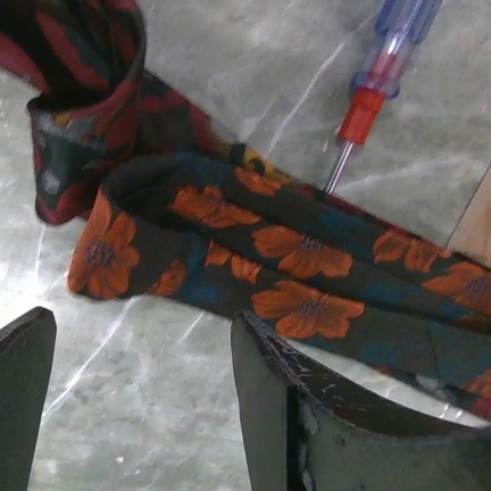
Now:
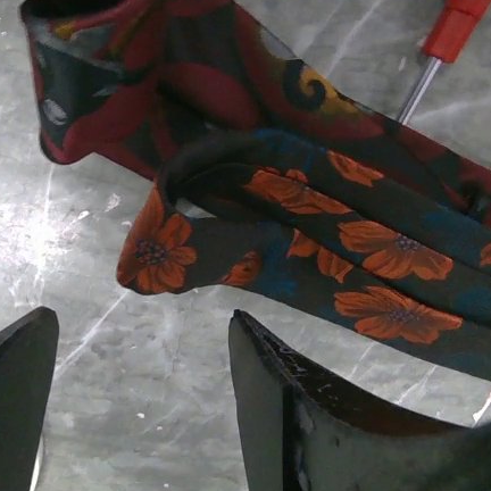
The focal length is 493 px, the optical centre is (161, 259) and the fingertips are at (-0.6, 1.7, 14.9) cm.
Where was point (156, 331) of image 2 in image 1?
[133, 376]
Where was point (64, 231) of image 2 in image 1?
[52, 286]
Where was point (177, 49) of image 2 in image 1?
[146, 136]
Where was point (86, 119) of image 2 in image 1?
[75, 187]
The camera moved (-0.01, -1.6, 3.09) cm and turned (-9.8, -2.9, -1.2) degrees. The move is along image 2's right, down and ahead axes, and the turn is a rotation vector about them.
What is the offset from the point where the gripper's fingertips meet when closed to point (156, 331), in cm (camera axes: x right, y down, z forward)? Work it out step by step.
In image 1: (133, 376)
Lens distortion: small
With the camera's turn undone = (133, 376) rotated by (9.8, 2.9, 1.2) degrees = (157, 289)
Parallax in y = 289 − 331 = -42 px
Pixels from centre = 289 − 259 = 30 px
Depth = (focal length × move down − pixels from centre × move ahead) / parallax = (493 × (-1.6) − 30 × 3.09) / (-42) = (-788.8 − 92.7) / (-42) = -881.5 / (-42) = 21.0 cm
Right of the camera = (x − centre x) × depth / focal length = (156 − 161) × 21.0 / 493 = -0.2 cm
Down from the camera = (y − centre y) × depth / focal length = (331 − 259) × 21.0 / 493 = 3.1 cm
From the fingertips = (right, down, depth) − fingertips = (-0.2, 3.1, 21.0) − (-0.6, 1.7, 14.9) = (0.4, 1.4, 6.1) cm
Between the fingers? no
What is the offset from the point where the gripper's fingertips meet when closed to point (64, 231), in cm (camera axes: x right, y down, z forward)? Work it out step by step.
In image 1: (52, 286)
Lens distortion: small
With the camera's turn undone = (52, 286) rotated by (9.8, 2.9, 1.2) degrees = (78, 199)
Parallax in y = 199 − 231 = -32 px
Pixels from centre = 199 − 259 = -60 px
Depth = (focal length × move down − pixels from centre × move ahead) / parallax = (493 × (-1.6) − (-60) × 3.09) / (-32) = (-788.8 − (-185.4)) / (-32) = -603.4 / (-32) = 18.9 cm
Right of the camera = (x − centre x) × depth / focal length = (64 − 161) × 18.9 / 493 = -3.7 cm
Down from the camera = (y − centre y) × depth / focal length = (231 − 259) × 18.9 / 493 = -1.1 cm
From the fingertips = (right, down, depth) − fingertips = (-3.7, -1.1, 18.9) − (-0.6, 1.7, 14.9) = (-3.1, -2.8, 4.0) cm
Between the fingers? no
